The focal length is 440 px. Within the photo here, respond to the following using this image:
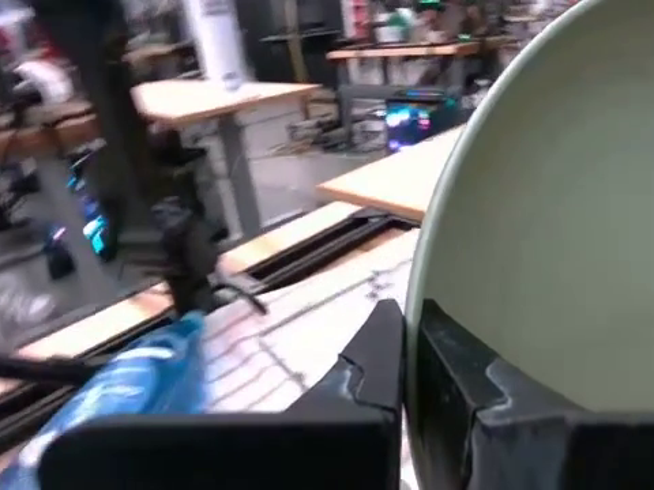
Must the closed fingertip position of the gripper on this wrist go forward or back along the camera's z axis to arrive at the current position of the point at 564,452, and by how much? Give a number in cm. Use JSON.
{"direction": "back", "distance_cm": 7.0}

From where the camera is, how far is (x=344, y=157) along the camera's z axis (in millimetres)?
3783

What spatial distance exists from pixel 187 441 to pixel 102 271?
2339mm

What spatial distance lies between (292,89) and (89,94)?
5.791ft

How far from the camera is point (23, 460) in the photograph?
0.336 meters

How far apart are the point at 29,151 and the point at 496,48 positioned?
302.9 centimetres

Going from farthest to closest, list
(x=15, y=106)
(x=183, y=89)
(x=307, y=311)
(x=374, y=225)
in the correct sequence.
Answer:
1. (x=183, y=89)
2. (x=15, y=106)
3. (x=374, y=225)
4. (x=307, y=311)

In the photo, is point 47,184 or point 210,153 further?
point 210,153

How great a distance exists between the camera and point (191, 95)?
2.216 m

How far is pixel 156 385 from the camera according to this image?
401mm

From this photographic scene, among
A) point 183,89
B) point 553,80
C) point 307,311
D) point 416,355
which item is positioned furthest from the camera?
point 183,89

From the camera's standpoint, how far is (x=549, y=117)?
0.117 meters

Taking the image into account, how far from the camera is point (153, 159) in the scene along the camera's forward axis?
1.635 feet

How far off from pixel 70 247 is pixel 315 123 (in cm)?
296.5

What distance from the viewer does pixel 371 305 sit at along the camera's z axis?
58.0 cm

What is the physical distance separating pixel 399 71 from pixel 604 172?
372.4 cm

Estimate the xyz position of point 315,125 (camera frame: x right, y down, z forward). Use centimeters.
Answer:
(-10.5, -120.0, 446.8)

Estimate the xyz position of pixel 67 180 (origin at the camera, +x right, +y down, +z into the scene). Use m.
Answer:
(-1.046, -0.263, 1.882)

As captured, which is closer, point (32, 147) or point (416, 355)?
point (416, 355)

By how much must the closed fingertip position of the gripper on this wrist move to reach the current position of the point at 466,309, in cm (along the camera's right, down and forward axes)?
(1.8, 0.0, 1.2)

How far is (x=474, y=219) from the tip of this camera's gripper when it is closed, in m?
0.034

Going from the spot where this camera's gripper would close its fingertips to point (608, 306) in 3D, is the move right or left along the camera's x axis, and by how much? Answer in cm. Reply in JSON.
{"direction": "right", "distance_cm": 6.9}

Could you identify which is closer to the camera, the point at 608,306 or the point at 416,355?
the point at 416,355

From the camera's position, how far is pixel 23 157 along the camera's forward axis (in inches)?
69.26

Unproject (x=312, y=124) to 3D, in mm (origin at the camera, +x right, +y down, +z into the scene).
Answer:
(-134, -1224, 4510)

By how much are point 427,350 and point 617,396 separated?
95mm

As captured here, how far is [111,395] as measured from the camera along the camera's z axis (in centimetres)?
39.0
